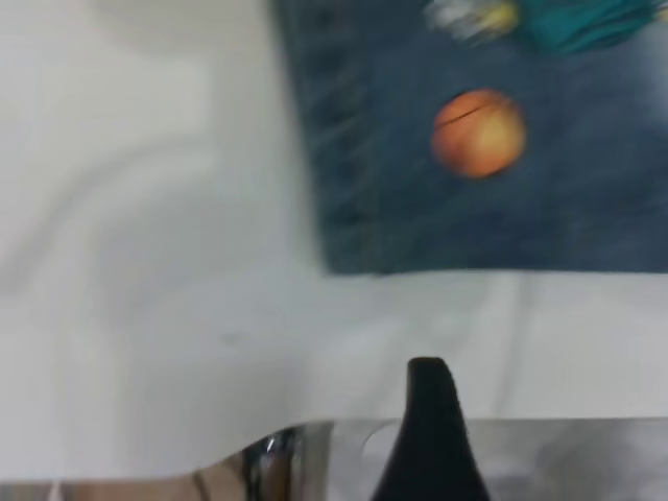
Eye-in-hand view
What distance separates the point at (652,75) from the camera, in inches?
9.6 inches
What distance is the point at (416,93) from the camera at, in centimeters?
23.2 centimeters
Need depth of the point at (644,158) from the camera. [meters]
0.252 meters
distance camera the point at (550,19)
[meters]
0.231 meters
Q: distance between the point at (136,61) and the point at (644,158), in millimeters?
192 millimeters
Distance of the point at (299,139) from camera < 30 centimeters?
yes
